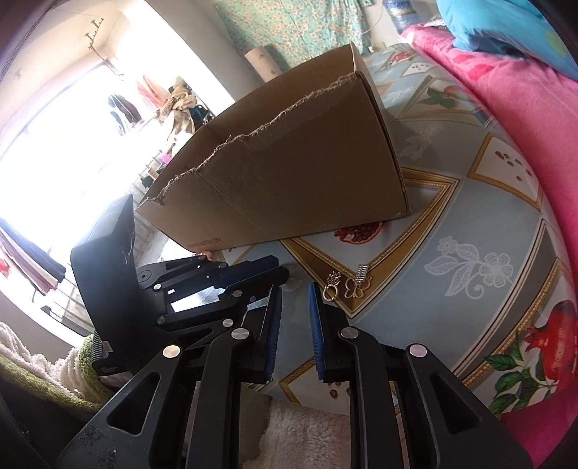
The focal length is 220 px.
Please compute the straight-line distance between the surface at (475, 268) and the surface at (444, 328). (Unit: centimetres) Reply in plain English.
Straight-line distance, the surface at (475, 268) to the surface at (444, 328): 4.1 cm.
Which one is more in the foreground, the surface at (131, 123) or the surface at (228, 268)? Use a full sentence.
Of the surface at (228, 268) and the surface at (131, 123), the one nearer the lens is the surface at (228, 268).
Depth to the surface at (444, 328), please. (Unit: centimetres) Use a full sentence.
Looking through the camera, the surface at (444, 328) is about 9.8 cm away.
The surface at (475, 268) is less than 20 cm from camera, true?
yes
